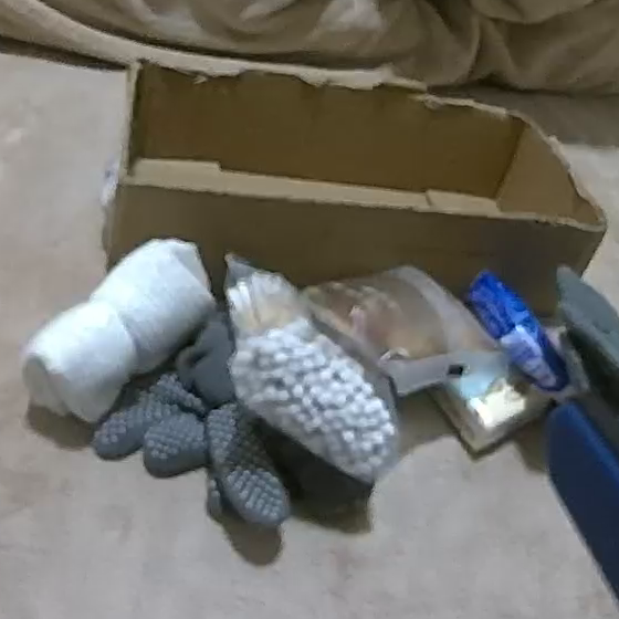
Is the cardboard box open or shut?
Open at the top

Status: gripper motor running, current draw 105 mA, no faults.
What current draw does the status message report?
The reported current draw is 105 mA.

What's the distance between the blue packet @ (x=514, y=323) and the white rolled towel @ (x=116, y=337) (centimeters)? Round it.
The distance is about 17 cm.

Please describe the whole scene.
An open cardboard box with rough edges sits on a pale surface, with beige fabric behind it. In front of it are a white roll of cloth, a dark grey bumpy glove, a clear bag of white-tipped sticks, another clear bag and a shiny blue item. Part of the gripper shows at the right edge.

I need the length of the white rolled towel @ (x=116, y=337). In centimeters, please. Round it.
I'd guess 9 cm.

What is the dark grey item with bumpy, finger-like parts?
It looks like a glove with a bumpy, textured surface.

